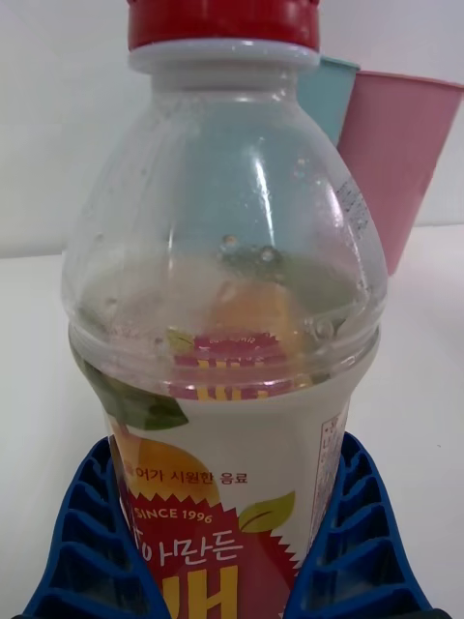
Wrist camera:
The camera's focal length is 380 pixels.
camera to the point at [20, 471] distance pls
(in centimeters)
20.6
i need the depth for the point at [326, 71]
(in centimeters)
30.5
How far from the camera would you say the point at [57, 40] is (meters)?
0.352
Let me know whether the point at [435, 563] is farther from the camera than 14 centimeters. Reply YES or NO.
YES
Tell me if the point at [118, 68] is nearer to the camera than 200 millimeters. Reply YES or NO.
NO
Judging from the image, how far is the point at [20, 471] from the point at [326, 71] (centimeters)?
35.5
